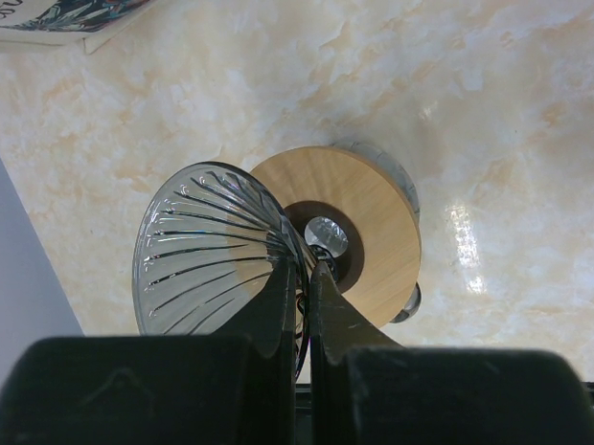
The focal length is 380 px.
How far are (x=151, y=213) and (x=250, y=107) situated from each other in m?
0.169

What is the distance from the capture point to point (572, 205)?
0.254 m

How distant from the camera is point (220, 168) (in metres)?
0.171

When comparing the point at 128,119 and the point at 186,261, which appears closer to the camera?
the point at 186,261

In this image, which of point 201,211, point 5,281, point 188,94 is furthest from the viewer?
point 5,281

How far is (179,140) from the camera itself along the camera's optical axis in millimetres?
365

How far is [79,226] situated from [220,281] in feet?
1.194

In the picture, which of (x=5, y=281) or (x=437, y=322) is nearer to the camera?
(x=437, y=322)

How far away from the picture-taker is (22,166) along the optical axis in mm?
471

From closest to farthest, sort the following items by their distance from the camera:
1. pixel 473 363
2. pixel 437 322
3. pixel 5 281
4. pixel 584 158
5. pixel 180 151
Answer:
pixel 473 363, pixel 584 158, pixel 437 322, pixel 180 151, pixel 5 281

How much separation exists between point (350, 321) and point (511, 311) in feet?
0.865

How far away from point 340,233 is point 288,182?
0.041 metres

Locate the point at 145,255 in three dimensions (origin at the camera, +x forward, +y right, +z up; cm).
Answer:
(19.3, -7.8, -1.7)

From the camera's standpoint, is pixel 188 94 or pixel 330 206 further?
pixel 188 94

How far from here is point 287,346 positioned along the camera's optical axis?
0.071 m

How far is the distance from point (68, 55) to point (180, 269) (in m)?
0.332

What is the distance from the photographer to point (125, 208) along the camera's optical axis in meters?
0.422

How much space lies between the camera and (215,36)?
0.318 metres

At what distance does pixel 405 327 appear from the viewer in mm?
332

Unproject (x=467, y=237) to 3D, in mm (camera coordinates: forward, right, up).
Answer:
(288, 132, -12)

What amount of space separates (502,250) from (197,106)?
11.27 inches

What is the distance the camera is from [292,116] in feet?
1.027

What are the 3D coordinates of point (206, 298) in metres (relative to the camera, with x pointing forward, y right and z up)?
(0.187, -0.045, -0.038)
